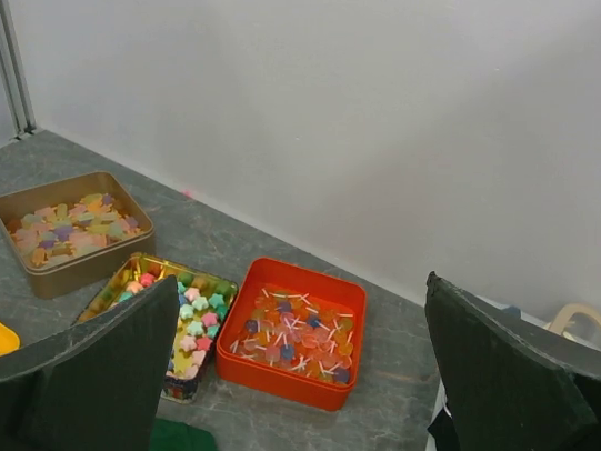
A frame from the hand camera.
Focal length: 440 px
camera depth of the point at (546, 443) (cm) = 7.6
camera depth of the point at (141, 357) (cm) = 11.7
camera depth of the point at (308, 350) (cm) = 61.9
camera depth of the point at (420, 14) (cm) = 53.0
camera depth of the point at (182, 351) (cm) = 57.9
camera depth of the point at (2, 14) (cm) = 79.7
